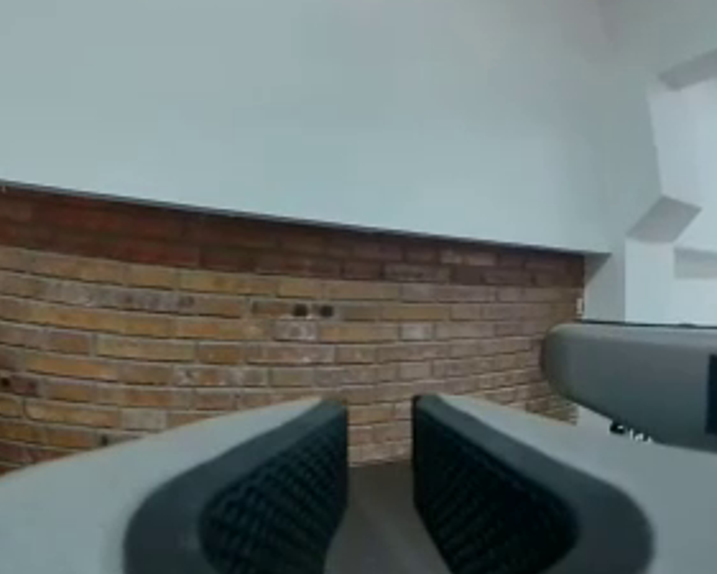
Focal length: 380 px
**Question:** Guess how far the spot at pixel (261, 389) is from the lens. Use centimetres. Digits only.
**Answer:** 101.5

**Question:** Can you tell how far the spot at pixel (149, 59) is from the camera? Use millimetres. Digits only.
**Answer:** 724

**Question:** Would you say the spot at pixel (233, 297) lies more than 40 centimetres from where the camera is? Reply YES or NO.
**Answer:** YES.

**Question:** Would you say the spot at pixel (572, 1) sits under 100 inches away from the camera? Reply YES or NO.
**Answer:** YES.

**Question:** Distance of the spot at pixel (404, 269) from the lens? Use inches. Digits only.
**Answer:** 44.8

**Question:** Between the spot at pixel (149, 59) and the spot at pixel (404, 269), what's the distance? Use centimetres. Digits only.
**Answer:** 87.2

